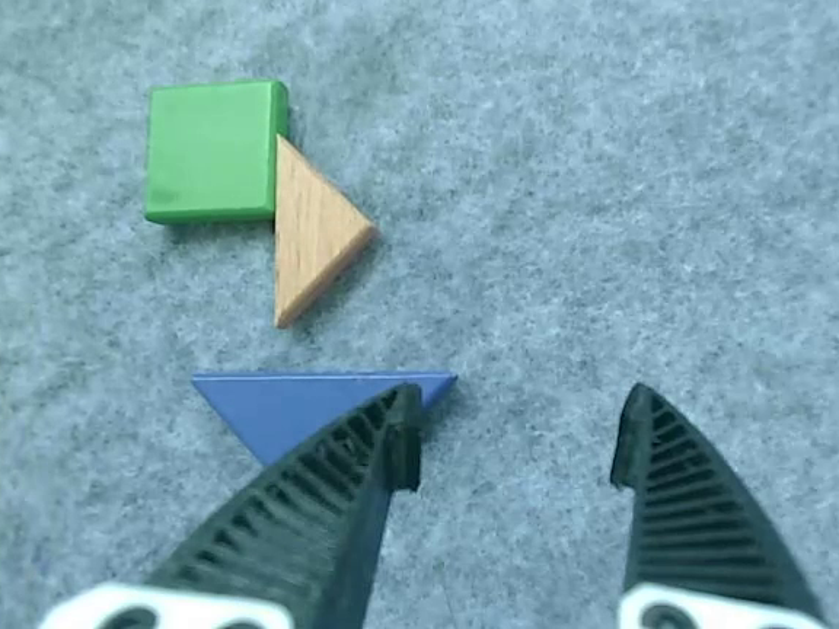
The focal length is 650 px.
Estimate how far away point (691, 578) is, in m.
0.076
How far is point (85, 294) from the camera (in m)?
0.179
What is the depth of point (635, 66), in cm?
16.2
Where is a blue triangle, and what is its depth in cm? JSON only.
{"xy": [306, 402], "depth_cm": 15.6}
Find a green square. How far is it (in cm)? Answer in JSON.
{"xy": [213, 149], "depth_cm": 16.7}
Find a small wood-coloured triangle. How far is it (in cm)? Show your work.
Location: (315, 229)
Endpoints: (276, 232), (376, 232)
Apparent size = 376 − 276 = 100 px
Real size ≈ 2.5 cm
Depth = focal length × real size ÷ apparent size = 650 × 2.5 ÷ 100 = 16.2 cm
